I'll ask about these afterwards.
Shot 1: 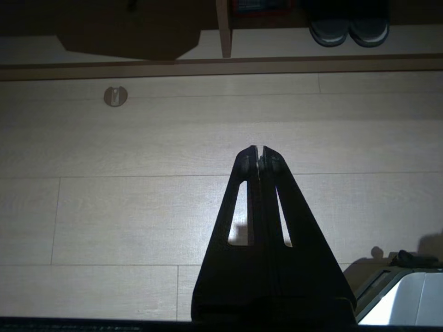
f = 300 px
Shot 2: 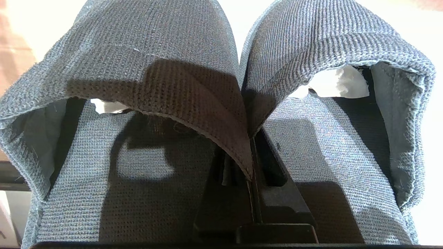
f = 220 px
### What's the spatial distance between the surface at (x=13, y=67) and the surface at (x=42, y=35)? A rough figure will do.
The real-world distance between the surface at (x=13, y=67) and the surface at (x=42, y=35) is approximately 4 in.

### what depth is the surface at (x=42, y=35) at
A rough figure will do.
As far as I can tell, the surface at (x=42, y=35) is 18 in from the camera.

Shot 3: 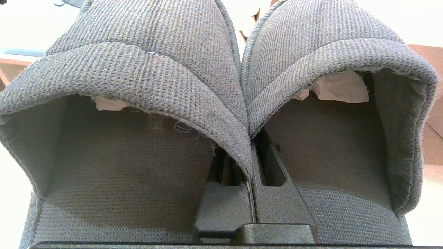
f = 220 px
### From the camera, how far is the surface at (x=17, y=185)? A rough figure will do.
In camera coordinates, the surface at (x=17, y=185) has a depth of 32 in.

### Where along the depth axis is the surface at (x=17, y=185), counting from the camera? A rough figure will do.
The picture puts the surface at (x=17, y=185) at a depth of 32 in.

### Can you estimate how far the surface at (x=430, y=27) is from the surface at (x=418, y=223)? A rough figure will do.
The distance from the surface at (x=418, y=223) to the surface at (x=430, y=27) is 29 in.

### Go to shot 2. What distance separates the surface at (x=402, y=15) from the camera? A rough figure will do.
The surface at (x=402, y=15) lies at roughly 17 in from the camera.

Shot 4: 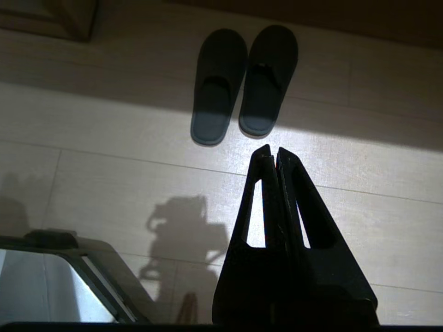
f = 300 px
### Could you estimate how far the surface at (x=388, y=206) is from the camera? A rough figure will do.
The surface at (x=388, y=206) has a depth from the camera of 25 in.

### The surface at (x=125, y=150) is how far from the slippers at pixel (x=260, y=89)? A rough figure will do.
In the real scene, the slippers at pixel (x=260, y=89) and the surface at (x=125, y=150) are separated by 13 in, point to point.

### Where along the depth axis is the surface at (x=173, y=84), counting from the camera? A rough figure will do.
Along the camera's viewing axis, the surface at (x=173, y=84) is 27 in out.

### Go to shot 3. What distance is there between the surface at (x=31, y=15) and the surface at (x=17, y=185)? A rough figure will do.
The estimated distance from the surface at (x=17, y=185) to the surface at (x=31, y=15) is 23 in.

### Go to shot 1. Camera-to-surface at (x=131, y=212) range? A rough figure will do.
The picture puts the surface at (x=131, y=212) at a depth of 27 in.

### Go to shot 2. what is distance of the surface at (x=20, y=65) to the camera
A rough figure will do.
The depth of the surface at (x=20, y=65) is 18 in.

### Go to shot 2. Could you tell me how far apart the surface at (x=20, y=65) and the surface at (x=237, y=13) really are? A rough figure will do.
Going straight from the surface at (x=20, y=65) to the surface at (x=237, y=13) covers 18 in.

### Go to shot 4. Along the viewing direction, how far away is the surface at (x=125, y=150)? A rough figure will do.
The surface at (x=125, y=150) lies at roughly 26 in from the camera.

